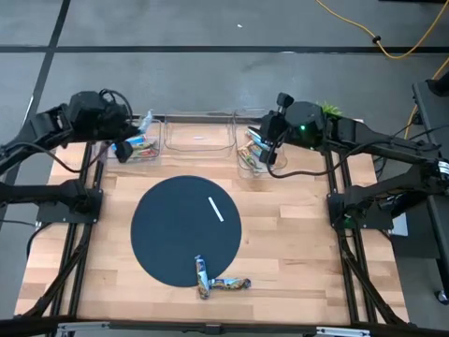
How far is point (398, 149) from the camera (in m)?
0.64
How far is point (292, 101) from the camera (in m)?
0.76
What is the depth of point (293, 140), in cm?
71.5
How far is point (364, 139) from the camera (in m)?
0.64
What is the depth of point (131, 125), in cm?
82.8
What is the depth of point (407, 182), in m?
0.75
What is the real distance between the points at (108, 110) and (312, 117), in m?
0.48
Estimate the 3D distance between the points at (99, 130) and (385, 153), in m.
0.66
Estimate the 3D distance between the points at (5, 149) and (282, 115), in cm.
64.8
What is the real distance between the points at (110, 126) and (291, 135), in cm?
43.9
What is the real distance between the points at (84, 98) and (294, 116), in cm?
45.7
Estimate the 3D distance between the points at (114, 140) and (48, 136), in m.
0.17
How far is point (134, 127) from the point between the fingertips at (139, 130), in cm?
2.4
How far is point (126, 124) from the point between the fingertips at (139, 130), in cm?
4.9
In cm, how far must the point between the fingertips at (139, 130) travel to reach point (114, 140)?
9.9
